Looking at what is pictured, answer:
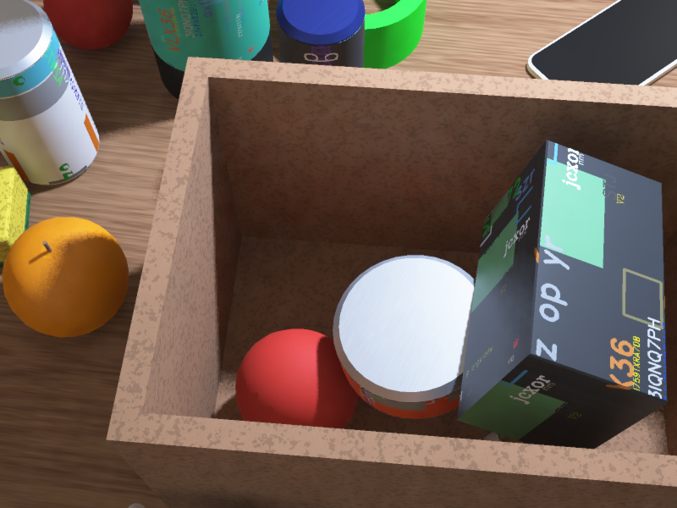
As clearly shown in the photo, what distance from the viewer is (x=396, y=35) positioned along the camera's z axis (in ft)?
2.017

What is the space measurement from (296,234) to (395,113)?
15.1cm

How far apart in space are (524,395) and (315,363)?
13.1 centimetres

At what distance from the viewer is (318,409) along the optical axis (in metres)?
0.452

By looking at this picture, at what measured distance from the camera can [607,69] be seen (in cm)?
63.2

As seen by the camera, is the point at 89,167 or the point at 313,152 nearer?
the point at 313,152

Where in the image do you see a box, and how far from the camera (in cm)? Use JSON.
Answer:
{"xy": [568, 305], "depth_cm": 35.6}

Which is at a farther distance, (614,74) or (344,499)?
(614,74)

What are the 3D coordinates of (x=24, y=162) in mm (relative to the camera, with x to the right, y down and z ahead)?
(-212, -62, 565)

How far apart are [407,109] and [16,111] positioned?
249 millimetres

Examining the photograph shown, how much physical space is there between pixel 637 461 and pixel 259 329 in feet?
0.885

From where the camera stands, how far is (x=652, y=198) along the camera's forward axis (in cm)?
40.6

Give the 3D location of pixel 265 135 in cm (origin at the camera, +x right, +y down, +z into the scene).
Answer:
(-4.1, -6.6, 46.4)

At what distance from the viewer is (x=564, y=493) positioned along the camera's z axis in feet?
1.160

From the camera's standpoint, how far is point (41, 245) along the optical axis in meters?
0.493

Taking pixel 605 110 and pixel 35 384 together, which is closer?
pixel 605 110

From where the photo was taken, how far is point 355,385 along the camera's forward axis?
1.444 ft

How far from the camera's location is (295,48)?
49.5 cm
